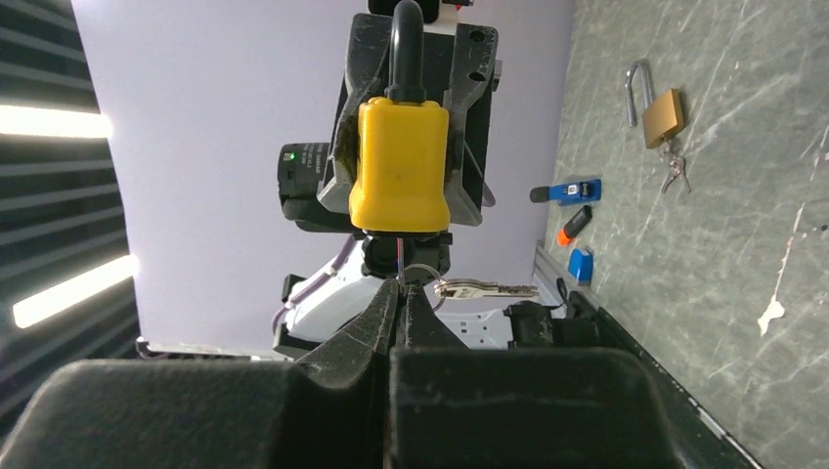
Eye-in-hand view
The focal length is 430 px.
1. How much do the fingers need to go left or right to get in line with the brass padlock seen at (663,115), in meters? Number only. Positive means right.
0.273
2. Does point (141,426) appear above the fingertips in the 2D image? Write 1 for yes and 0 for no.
0
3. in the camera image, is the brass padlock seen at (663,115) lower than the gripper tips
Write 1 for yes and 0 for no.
0
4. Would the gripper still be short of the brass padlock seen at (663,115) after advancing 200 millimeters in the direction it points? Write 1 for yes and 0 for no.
1
